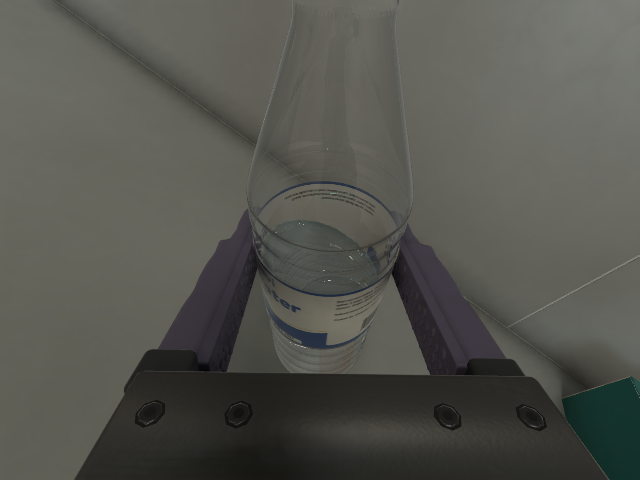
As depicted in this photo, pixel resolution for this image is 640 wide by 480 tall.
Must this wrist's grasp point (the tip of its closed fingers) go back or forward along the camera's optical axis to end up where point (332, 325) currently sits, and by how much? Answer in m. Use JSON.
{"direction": "back", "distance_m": 0.040}

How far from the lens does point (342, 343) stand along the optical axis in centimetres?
14.6

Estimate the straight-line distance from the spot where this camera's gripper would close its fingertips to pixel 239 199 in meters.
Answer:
0.177

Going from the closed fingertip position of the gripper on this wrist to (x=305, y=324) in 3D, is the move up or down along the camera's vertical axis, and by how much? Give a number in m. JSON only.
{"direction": "down", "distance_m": 0.045}

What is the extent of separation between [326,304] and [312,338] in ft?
0.105

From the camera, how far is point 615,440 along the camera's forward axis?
27.4cm

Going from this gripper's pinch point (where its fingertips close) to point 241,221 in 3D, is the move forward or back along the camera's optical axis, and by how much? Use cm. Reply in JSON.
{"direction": "back", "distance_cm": 2.2}

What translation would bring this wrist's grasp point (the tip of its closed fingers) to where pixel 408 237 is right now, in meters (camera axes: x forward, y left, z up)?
(-0.031, -0.038, -0.008)

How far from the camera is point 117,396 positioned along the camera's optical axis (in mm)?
170

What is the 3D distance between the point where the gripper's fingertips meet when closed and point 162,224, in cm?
16.1

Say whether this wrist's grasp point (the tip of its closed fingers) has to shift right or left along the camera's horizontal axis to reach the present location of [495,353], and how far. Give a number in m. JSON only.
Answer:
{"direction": "right", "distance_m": 0.044}

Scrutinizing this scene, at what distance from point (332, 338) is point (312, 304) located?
0.104ft

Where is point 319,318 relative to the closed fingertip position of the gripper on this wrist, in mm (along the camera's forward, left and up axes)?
(-44, 2, -41)

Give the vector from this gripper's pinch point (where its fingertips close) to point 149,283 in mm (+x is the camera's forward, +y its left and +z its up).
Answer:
(52, 125, -41)

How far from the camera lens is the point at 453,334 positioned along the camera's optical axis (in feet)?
0.284

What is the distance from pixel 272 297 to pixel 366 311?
4.1 cm

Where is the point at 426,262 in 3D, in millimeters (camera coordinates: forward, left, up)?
(118, -41, -9)

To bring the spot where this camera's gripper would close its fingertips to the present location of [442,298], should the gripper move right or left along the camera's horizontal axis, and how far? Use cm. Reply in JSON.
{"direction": "right", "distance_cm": 3.8}

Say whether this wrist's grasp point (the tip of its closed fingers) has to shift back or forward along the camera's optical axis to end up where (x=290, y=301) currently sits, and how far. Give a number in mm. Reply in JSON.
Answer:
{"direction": "back", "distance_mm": 48}

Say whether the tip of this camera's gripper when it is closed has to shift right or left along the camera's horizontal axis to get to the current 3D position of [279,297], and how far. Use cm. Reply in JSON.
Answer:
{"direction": "left", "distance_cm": 1.8}
